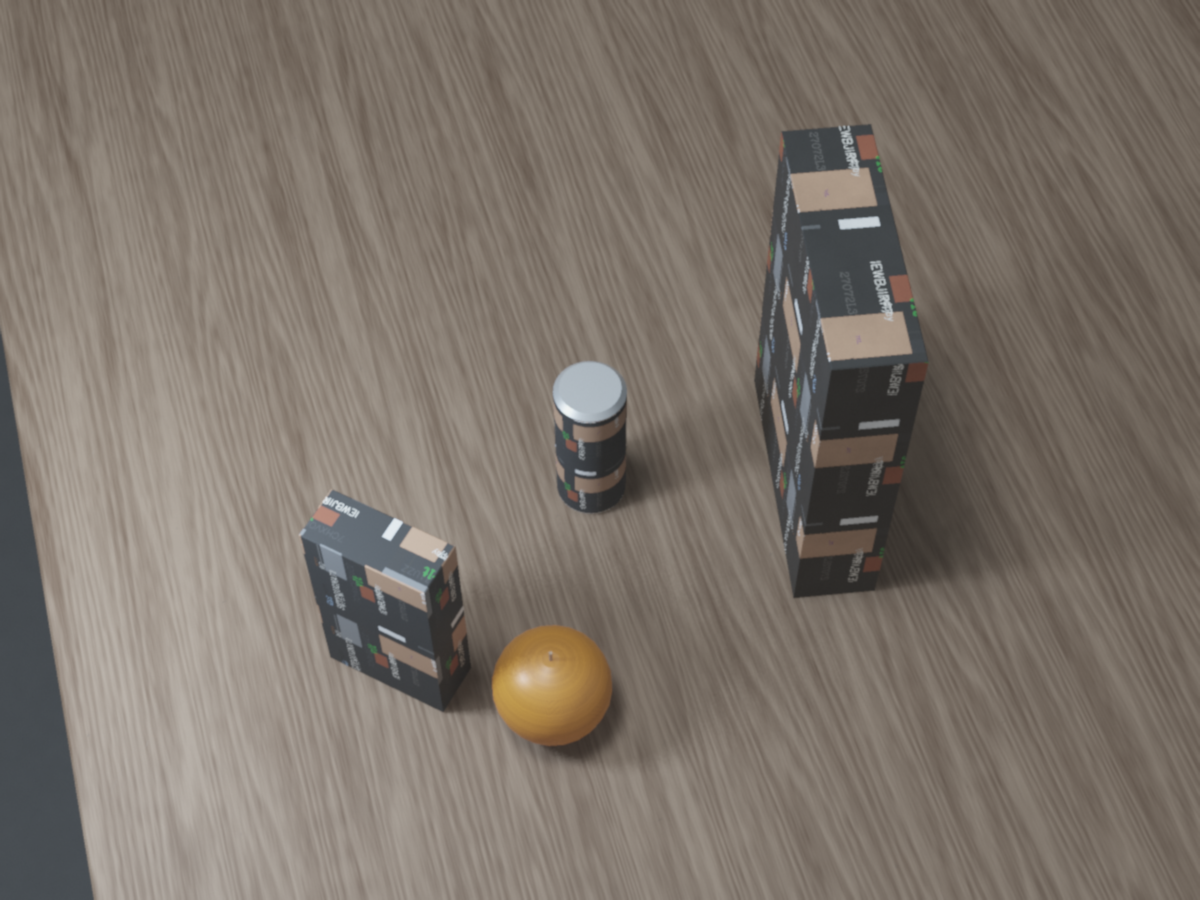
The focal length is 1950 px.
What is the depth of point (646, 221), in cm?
165.3
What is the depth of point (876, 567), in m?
1.426
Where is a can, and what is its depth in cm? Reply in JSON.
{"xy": [590, 436], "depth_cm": 140.0}
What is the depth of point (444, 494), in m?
1.504
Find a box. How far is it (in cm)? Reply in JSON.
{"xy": [836, 359], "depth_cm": 121.1}
